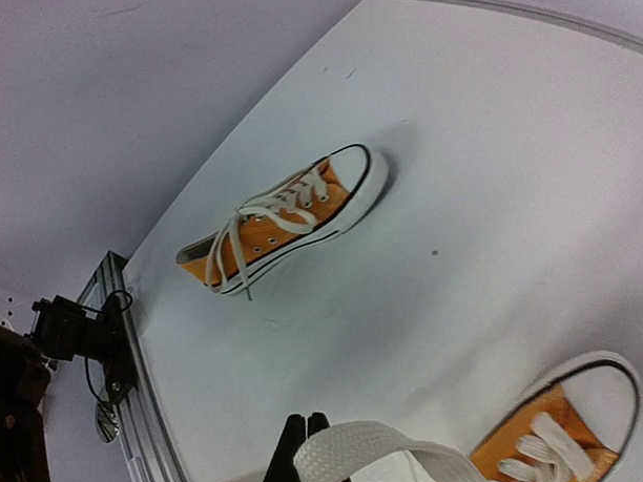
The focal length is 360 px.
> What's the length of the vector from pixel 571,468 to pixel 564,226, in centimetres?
18.6 cm
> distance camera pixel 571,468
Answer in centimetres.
It's 14.3 cm away.
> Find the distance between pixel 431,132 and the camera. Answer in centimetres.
Looks like 36.6 cm.
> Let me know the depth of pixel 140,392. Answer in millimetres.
I'd say 429 mm.
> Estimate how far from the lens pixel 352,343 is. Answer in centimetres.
Around 31.3 cm.
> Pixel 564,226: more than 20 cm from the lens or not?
yes
